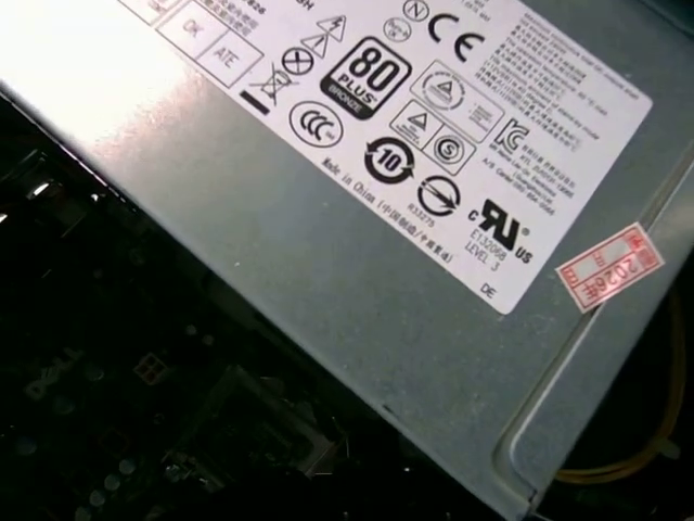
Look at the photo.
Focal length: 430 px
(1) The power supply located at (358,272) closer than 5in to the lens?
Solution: Yep.
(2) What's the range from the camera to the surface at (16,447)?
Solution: 6.7in.
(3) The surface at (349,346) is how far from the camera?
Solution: 2.1in.
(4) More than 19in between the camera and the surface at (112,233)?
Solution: Nope.
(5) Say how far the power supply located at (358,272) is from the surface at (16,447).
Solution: 7.5in.
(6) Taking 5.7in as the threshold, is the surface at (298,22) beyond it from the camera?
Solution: Nope.
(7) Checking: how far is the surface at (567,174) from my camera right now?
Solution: 2.4in.
